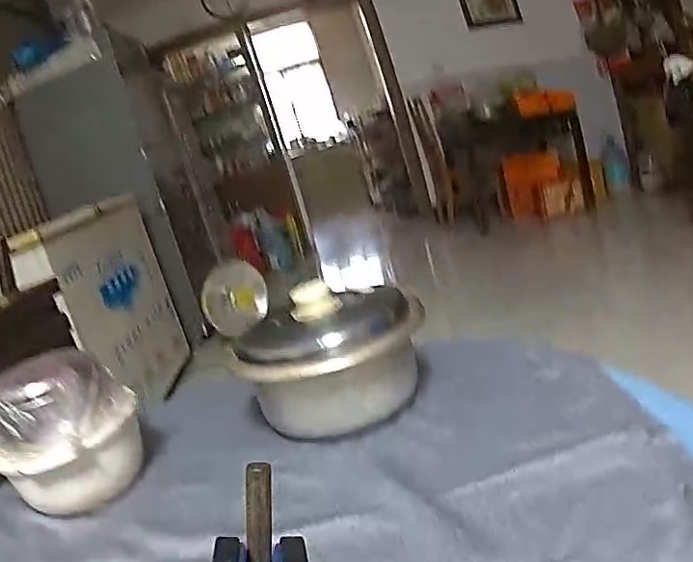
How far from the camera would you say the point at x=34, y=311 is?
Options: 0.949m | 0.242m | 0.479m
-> 0.949m
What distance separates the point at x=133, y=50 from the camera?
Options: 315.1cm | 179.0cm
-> 315.1cm
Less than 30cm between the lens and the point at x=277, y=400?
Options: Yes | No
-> No
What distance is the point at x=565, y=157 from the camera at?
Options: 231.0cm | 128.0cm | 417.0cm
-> 417.0cm
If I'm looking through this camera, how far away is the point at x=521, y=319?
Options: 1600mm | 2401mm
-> 2401mm
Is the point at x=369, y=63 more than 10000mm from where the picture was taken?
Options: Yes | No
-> No
